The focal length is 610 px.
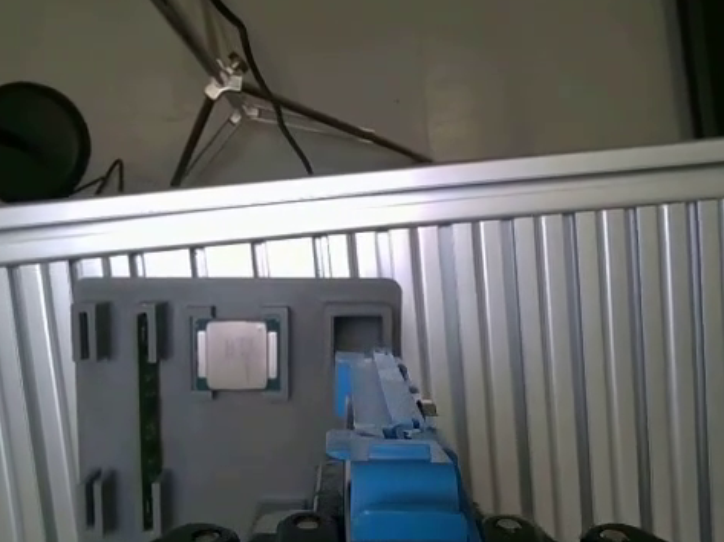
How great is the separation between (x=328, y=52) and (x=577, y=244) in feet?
3.053

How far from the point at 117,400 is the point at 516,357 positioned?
10.16 inches

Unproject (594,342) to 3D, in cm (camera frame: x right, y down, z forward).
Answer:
(15.1, 4.6, 39.7)

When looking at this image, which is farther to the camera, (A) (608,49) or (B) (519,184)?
(A) (608,49)

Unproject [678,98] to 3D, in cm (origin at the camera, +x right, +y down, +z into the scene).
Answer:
(63.3, -34.3, 124.8)

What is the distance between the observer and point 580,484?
1.305 ft

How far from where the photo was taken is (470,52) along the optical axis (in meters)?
1.224

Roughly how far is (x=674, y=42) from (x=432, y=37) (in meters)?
0.485

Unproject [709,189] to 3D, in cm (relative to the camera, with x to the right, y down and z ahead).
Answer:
(22.5, -5.3, 40.2)

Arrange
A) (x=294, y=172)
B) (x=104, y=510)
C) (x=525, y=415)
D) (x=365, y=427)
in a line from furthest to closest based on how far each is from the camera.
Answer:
(x=294, y=172), (x=525, y=415), (x=104, y=510), (x=365, y=427)

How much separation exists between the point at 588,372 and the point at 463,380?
0.270 ft

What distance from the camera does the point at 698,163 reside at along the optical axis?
0.401 m

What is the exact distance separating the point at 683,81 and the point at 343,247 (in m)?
1.139

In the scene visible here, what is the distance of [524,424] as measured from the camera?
0.396 metres

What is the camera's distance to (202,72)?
1.196 metres

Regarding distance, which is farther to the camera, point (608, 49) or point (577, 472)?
point (608, 49)

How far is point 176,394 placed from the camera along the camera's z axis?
1.238 ft

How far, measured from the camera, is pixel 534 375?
395 mm

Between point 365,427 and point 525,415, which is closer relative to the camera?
point 365,427

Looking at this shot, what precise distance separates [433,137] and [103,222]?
3.015 ft

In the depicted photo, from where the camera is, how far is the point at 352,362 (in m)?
0.219

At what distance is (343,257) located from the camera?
38.9cm

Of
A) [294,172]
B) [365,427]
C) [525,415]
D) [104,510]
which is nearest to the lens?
[365,427]
